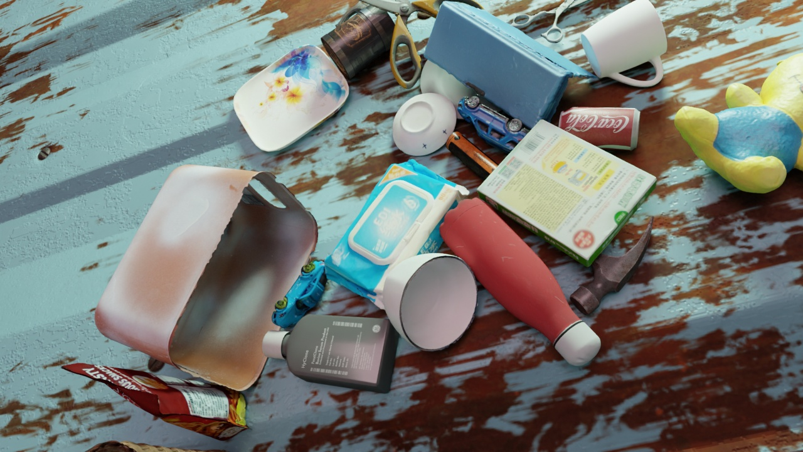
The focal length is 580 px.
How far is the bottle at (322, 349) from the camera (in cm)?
73.5
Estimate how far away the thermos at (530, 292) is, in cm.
68.3
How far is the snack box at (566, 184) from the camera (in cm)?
70.7
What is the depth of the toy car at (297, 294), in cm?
78.1
